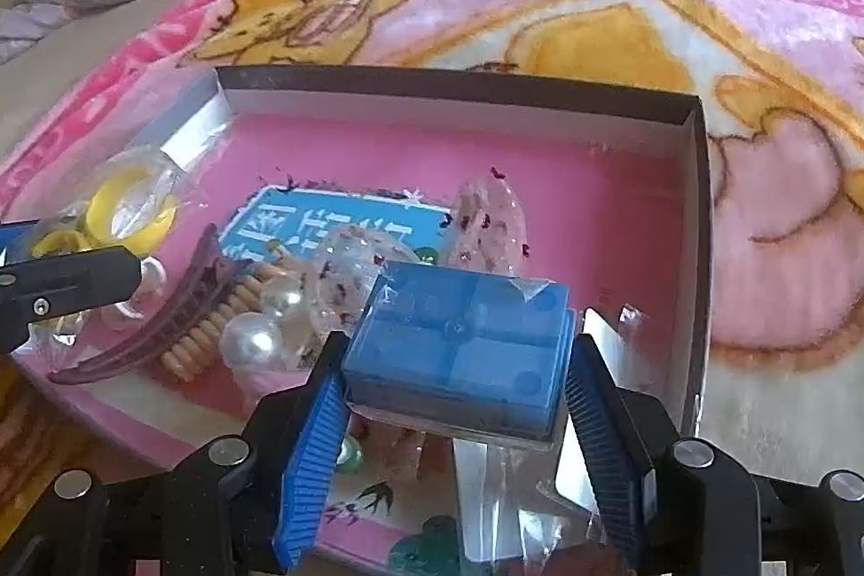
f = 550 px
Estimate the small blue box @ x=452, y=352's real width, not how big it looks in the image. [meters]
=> 0.042 meters
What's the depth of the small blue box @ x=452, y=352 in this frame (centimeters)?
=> 10.2 centimeters
